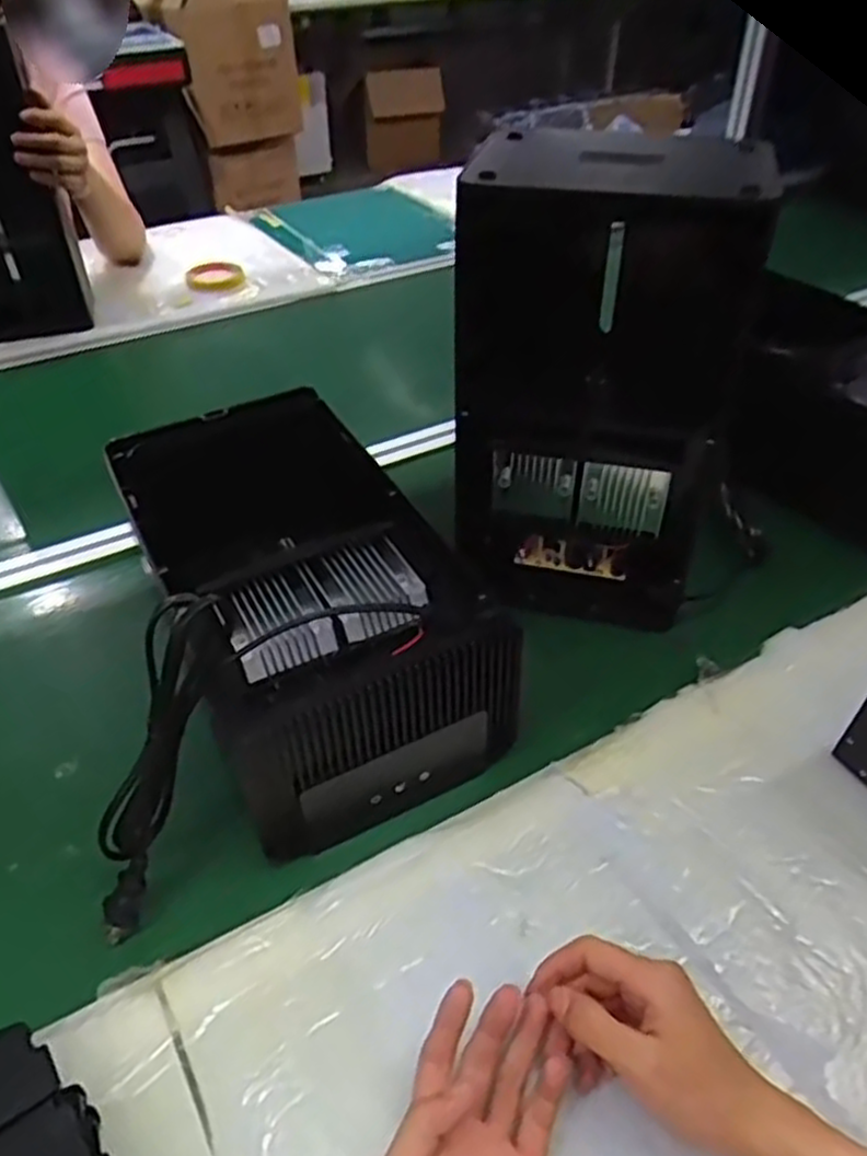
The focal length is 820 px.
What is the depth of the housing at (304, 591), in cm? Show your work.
Edges: (256, 399), (417, 806)
Actual span ≈ 33.5 cm
Span in the image = √((417 − 256)² + (806 − 399)²) = 438 px
Depth = focal length × actual span ÷ span in the image = 820 × 33.5 ÷ 438 = 62.7 cm
